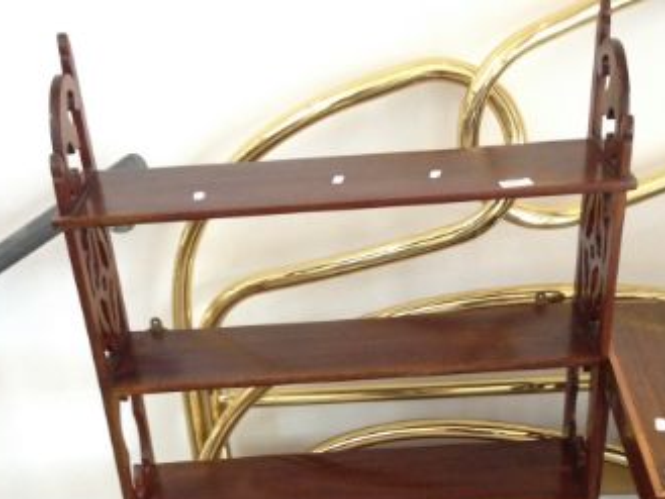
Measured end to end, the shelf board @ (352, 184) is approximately sixty-five centimetres.
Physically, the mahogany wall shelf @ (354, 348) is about fifty-seven centimetres in length.
